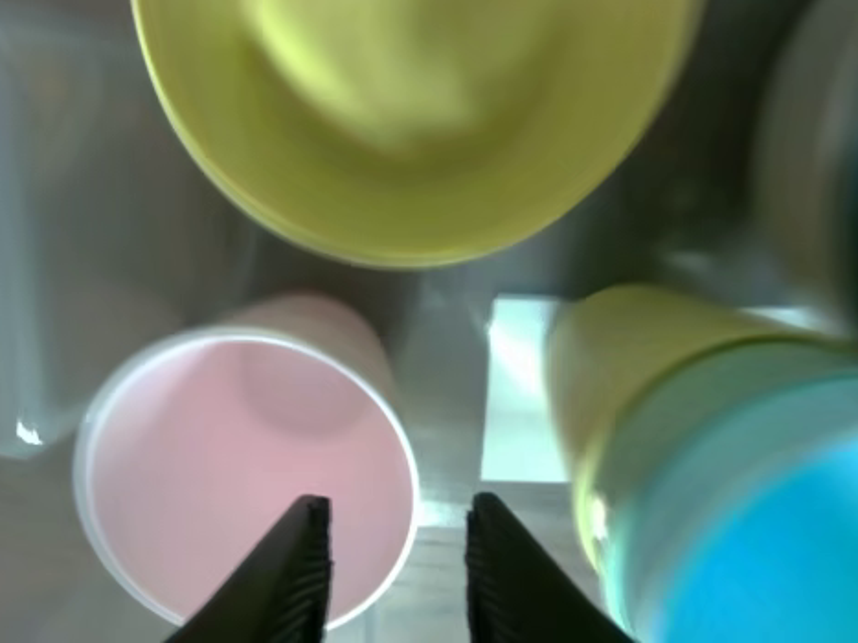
* **Camera frame vertical offset sign from the gripper axis for the yellow bowl @ (377, 212):** up
* **tool tip to the yellow cup @ (634, 331) along axis (inches):** 3
* **distance from fingertips to the matte pink cup @ (243, 421) (inches):** 5
* **forward distance from the jaw tips along the gripper's pointing direction to the yellow bowl @ (377, 212) (inches):** 3
* **the yellow cup @ (634, 331) side relative to gripper (left/right):** right
